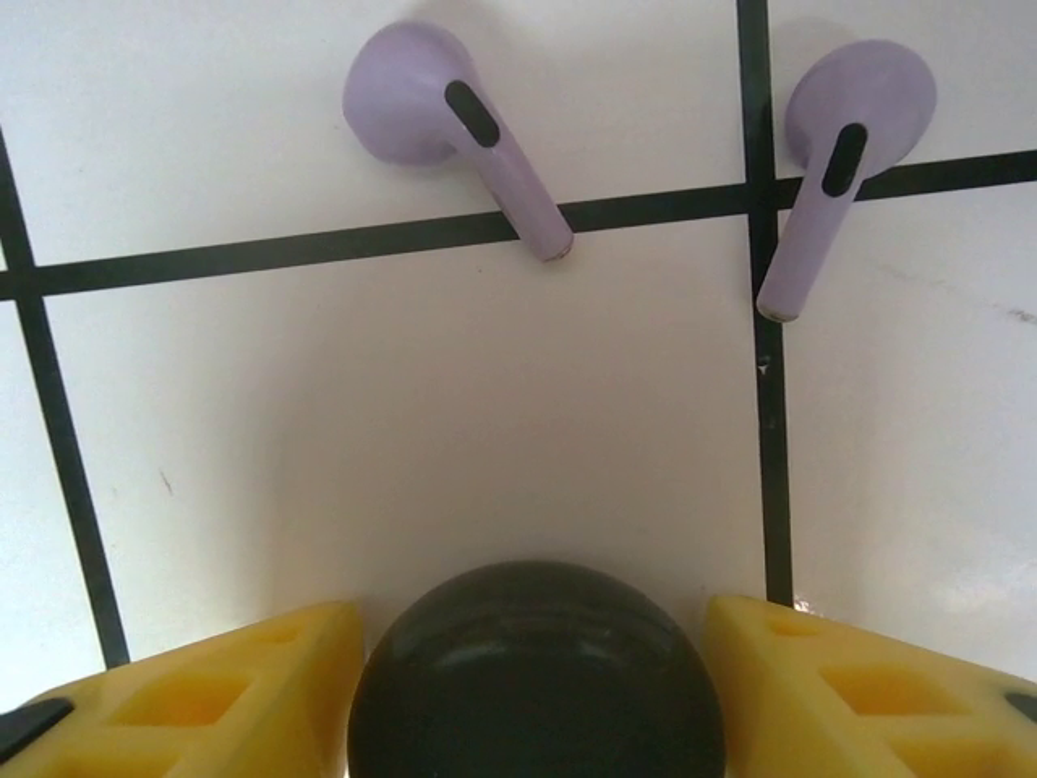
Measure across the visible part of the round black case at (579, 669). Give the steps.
Actual size ~ 4.3 cm
Opposite edges: (365, 669), (704, 669)
Apparent size = 704 - 365 = 339 px
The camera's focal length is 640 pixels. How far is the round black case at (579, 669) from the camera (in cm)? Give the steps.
Distance = focal length * actual size / apparent size = 640 * 4.3 / 339 = 8.1 cm
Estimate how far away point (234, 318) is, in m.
0.087
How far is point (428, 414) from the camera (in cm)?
8.9
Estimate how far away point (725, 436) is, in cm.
9.0
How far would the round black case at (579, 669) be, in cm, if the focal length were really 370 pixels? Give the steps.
Distance = focal length * actual size / apparent size = 370 * 4.3 / 339 = 4.7 cm
